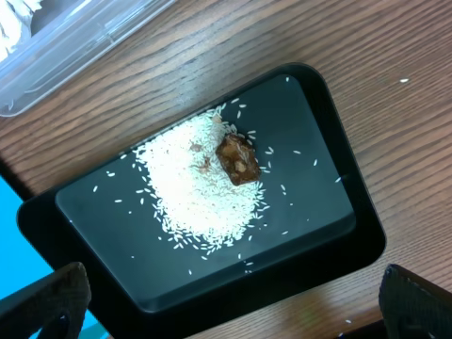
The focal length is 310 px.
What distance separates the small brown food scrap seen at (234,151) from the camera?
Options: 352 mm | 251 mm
251 mm
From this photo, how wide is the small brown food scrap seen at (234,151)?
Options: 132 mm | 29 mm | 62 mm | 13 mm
29 mm
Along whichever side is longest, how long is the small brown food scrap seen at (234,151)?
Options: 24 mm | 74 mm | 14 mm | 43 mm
43 mm
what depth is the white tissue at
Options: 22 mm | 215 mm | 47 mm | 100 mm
215 mm
